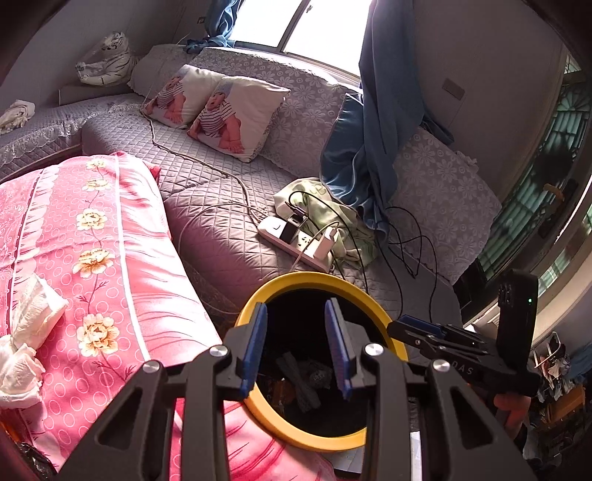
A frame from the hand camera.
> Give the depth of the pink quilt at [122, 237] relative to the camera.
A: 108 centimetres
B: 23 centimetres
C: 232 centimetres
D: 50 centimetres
B
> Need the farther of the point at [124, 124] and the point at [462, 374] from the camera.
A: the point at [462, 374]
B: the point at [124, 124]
B
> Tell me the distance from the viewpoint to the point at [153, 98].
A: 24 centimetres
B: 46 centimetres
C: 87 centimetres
C
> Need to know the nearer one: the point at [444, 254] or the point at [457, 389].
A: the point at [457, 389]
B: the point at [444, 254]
A
